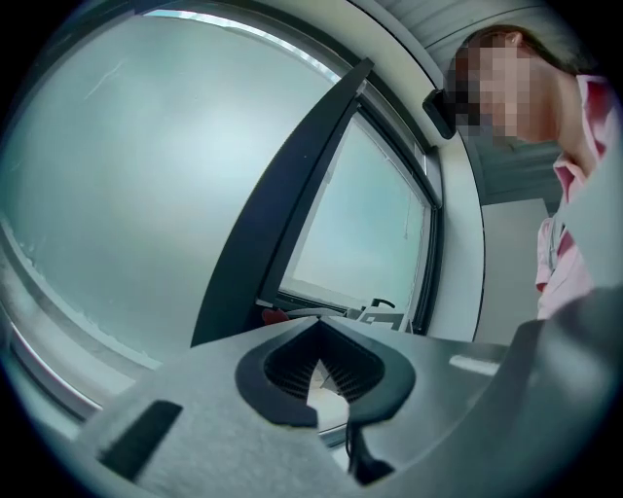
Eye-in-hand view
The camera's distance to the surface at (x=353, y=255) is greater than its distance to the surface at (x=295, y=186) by 22.7 cm.
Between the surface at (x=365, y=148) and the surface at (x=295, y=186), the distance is 50.2 cm.
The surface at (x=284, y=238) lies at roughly 28.6 cm from the camera.
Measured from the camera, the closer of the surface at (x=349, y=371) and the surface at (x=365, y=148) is the surface at (x=349, y=371).
